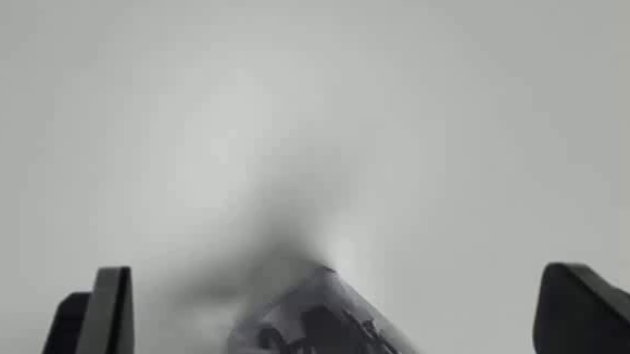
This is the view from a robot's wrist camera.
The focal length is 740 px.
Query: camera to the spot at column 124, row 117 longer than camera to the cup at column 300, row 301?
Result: No.
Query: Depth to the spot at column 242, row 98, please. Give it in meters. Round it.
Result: 0.49 m.
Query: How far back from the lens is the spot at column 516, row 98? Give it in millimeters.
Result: 565 mm.
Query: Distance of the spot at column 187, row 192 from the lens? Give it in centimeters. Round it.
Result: 49 cm.
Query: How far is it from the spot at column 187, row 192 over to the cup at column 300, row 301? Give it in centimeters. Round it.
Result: 12 cm.
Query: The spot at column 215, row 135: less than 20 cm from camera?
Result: No.
